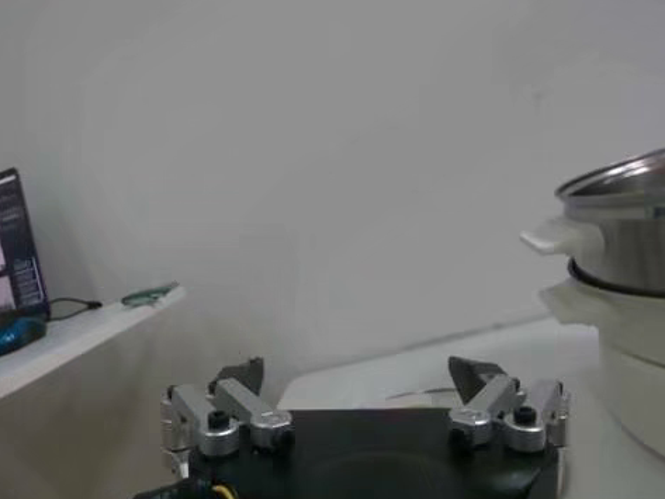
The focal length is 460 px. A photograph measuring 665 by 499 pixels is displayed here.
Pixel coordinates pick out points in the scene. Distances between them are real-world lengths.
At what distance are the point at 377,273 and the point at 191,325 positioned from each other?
13.66 inches

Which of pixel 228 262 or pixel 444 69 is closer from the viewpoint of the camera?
pixel 444 69

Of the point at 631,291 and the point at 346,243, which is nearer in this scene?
the point at 631,291

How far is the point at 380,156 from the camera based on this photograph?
0.72 m

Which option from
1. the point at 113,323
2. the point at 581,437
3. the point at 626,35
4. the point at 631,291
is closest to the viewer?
the point at 631,291

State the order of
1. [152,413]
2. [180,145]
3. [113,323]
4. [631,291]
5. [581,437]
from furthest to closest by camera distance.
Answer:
[152,413] → [180,145] → [113,323] → [581,437] → [631,291]

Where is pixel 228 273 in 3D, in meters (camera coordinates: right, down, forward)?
(-0.179, 0.041, 0.796)

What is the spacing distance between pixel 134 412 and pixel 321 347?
398 mm

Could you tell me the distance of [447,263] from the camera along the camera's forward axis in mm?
726

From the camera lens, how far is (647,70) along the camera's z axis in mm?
633

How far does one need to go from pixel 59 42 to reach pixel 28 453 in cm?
80.2

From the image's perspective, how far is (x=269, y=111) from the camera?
2.428 ft

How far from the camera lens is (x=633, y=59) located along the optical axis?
2.081 feet

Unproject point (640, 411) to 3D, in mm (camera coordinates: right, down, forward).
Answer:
(244, 128, 359)

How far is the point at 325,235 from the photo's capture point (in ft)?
2.47

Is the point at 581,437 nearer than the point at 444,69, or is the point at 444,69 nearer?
the point at 581,437

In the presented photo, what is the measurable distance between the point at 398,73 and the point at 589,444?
0.54 m

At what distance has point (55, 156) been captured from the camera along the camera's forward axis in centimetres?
82.3

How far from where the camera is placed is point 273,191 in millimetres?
759

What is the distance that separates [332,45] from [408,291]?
0.40 metres

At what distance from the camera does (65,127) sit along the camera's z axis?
0.81 metres

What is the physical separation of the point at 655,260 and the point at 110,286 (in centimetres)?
82.5

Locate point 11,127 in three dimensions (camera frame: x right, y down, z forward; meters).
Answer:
(-0.578, -0.220, 0.830)
